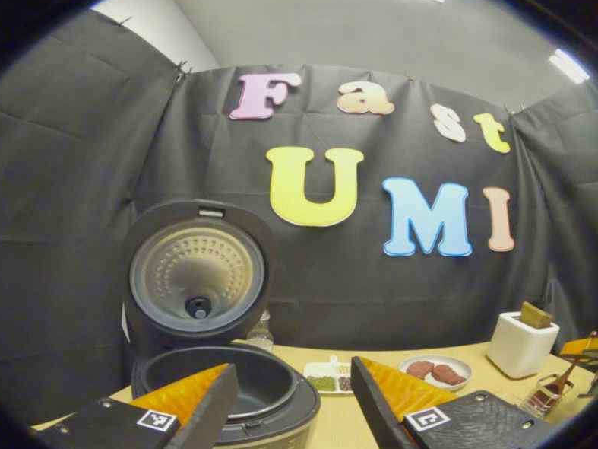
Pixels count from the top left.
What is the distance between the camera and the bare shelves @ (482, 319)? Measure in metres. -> I can't spot any bare shelves.
